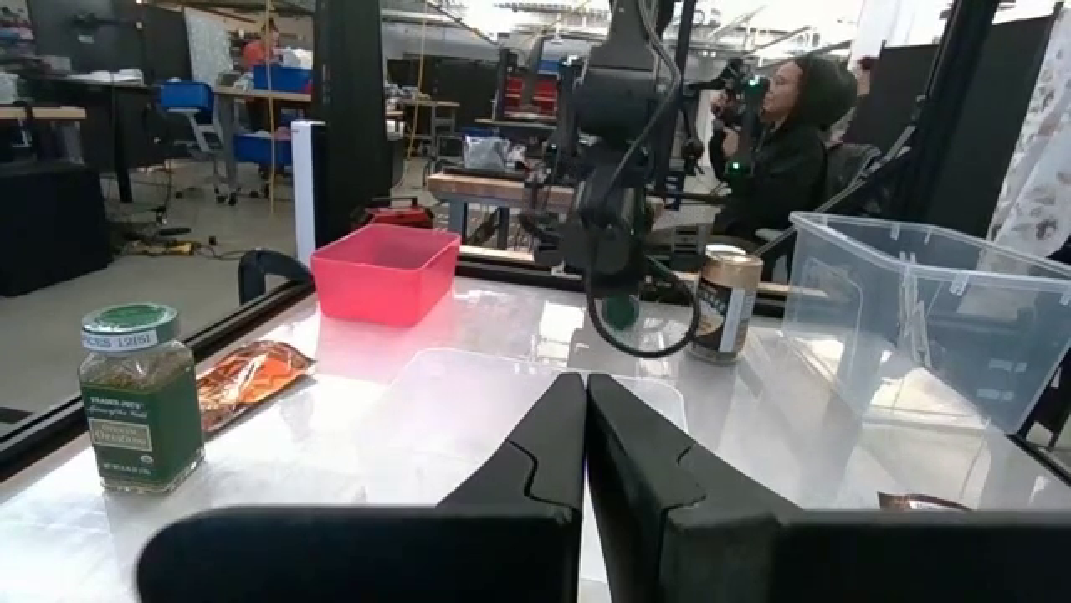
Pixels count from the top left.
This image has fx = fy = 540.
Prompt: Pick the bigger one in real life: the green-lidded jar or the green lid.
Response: green-lidded jar

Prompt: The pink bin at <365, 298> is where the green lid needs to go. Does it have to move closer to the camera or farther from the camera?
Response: farther

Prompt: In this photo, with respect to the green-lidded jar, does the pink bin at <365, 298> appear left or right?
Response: right

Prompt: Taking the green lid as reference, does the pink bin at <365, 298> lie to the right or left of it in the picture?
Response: right

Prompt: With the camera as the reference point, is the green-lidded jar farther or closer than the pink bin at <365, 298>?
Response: closer

